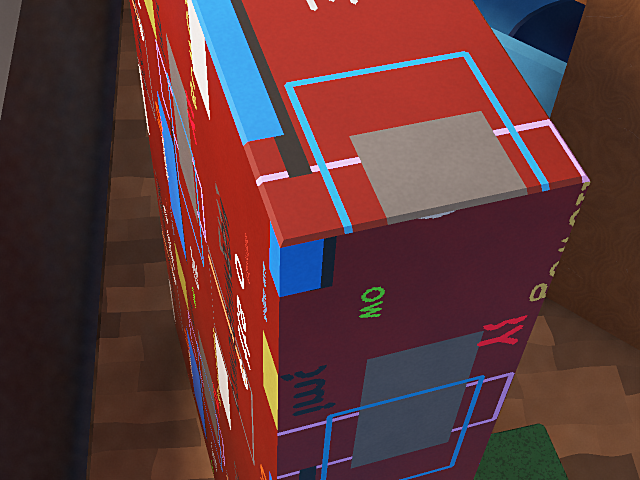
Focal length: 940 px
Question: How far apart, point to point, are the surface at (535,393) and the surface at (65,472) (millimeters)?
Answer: 229 mm.

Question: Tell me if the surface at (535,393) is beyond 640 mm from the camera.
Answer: No.

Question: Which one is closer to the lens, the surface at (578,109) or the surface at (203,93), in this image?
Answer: The surface at (203,93).

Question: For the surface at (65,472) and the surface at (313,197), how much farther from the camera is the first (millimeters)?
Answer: 285 mm.

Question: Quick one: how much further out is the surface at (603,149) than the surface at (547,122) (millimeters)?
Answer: 254 mm.

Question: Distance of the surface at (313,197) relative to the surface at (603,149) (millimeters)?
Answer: 297 mm.

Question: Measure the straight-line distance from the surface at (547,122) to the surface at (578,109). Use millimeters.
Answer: 262 mm.

